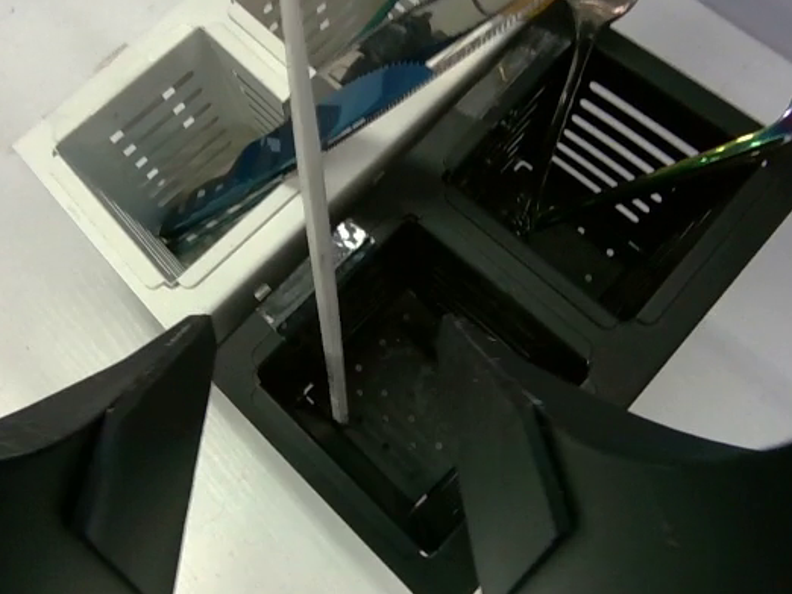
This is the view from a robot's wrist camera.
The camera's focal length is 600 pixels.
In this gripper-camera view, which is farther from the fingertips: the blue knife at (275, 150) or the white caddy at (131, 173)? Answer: The white caddy
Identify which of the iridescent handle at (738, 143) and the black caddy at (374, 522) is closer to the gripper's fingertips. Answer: The black caddy
